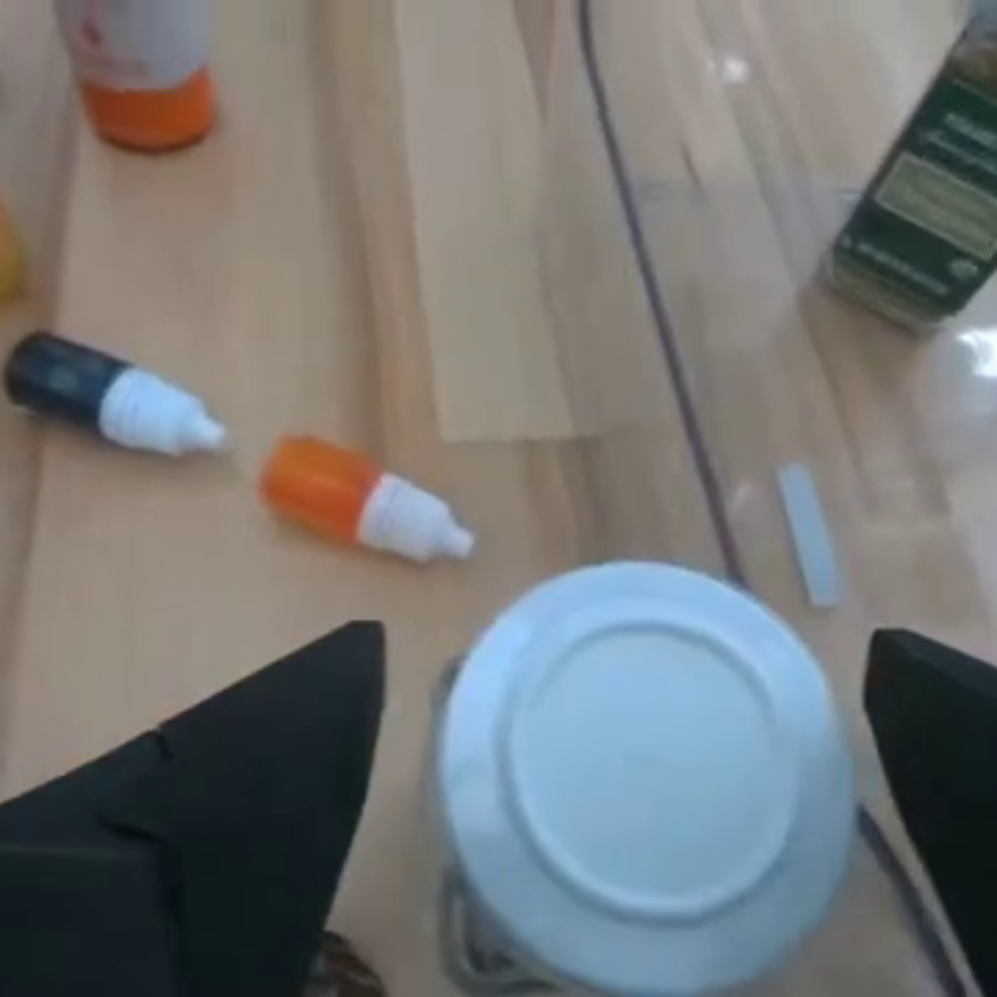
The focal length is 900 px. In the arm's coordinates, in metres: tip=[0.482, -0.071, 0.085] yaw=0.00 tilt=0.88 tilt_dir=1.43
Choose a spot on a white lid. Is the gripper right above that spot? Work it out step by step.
White lid: at (638, 726)
Going straight down, the gripper lands at: (647, 656)
Gap right in the image ≈ -0.004 m
Gap up in the image ≈ -0.012 m
Image right, in the arm's axes = (cos(yaw), sin(yaw)) = (cos(0.00), sin(0.00)) = (1.000, 0.000)
Image up, in the arm's axes = (-sin(yaw), cos(yaw)) = (0.000, 1.000)
Move = gap right × image right + gap up × image up = -0.004 × (1.000, 0.000) + (-0.012) × (0.000, 1.000) = (-0.004, -0.012) m
New position = tip + move = (0.482, -0.071) + (-0.004, -0.012) = (0.478, -0.083) m
Distance to move = √((-0.004)² + (-0.012)²) = 0.013 m
Lined up (within 0.02 m)? 0.013 < 0.02, so yes
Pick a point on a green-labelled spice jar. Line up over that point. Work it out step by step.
Green-labelled spice jar: at (984, 153)
Going straight down, the gripper lands at: (647, 656)
Gap right in the image ≈ 0.098 m
Gap up in the image ≈ 0.142 m
Image right, in the arm's axes = (cos(yaw), sin(yaw)) = (cos(0.00), sin(0.00)) = (1.000, 0.000)
Image up, in the arm's axes = (-sin(yaw), cos(yaw)) = (0.000, 1.000)
Move = gap right × image right + gap up × image up = 0.098 × (1.000, 0.000) + 0.142 × (0.000, 1.000) = (0.098, 0.142) m
New position = tip + move = (0.482, -0.071) + (0.098, 0.142) = (0.580, 0.071) m
Distance to move = √(0.098² + 0.142²) = 0.173 m
Lined up before moving (within 0.02 m)? 0.173 ≥ 0.02, so no
